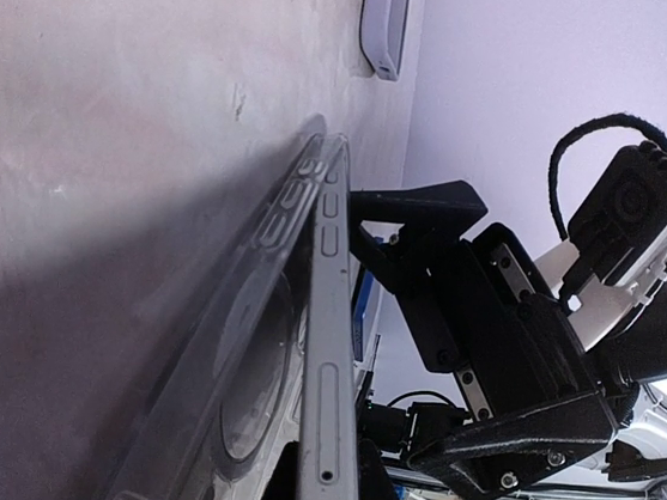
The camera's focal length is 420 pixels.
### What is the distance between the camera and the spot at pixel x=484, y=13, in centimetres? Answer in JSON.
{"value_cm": 60.4}

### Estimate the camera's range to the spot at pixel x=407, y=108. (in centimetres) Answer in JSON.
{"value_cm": 51.3}

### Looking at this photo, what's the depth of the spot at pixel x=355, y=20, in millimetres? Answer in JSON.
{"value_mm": 157}

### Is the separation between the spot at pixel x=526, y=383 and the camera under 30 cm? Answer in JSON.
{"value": true}

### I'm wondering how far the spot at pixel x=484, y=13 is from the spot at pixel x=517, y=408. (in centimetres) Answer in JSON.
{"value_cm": 66.6}

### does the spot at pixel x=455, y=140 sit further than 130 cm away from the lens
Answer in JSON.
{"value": false}

